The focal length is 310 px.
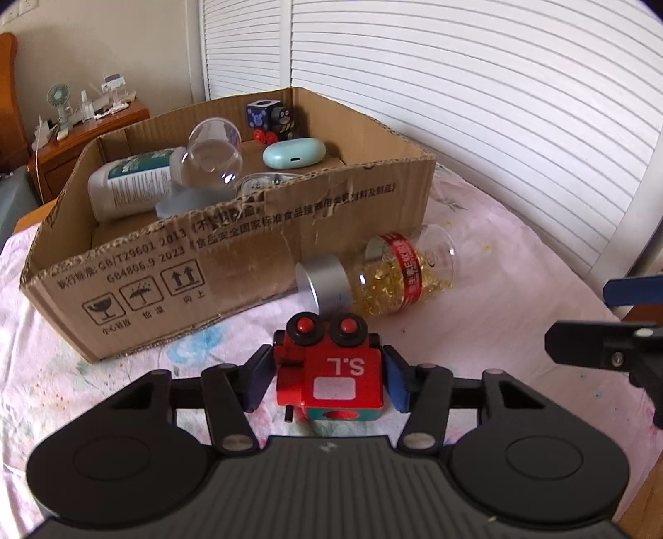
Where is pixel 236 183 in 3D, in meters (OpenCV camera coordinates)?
(-0.074, -0.077, 0.235)

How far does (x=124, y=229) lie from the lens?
8.38 inches

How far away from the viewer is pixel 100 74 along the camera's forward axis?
807 mm

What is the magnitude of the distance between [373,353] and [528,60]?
42.2cm

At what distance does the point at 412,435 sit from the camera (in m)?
0.063

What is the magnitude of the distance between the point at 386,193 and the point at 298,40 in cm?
65.1

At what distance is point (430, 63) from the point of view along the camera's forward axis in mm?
382

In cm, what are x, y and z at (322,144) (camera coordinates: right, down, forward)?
(-0.5, -12.7, 27.4)

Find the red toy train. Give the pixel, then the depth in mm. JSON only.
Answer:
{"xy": [331, 373], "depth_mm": 129}

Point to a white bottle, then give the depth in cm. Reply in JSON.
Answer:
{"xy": [128, 186], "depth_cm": 19.8}

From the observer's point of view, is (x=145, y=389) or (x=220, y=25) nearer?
(x=145, y=389)

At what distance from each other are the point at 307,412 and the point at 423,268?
0.322ft

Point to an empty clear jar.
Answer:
(211, 153)

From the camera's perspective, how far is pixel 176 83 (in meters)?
1.100

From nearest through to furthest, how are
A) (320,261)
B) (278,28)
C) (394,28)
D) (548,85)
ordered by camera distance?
(320,261) < (548,85) < (394,28) < (278,28)

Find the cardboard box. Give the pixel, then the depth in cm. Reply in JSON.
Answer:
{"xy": [232, 265], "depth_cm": 15.7}

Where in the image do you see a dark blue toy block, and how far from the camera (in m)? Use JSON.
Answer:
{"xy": [272, 118], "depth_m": 0.305}

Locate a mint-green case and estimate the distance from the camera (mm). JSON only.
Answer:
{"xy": [294, 153], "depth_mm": 263}

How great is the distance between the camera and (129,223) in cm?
21.7

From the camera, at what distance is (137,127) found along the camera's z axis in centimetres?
26.6

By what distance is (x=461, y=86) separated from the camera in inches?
14.40

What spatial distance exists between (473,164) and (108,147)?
505mm

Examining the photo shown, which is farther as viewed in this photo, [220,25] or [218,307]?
[220,25]
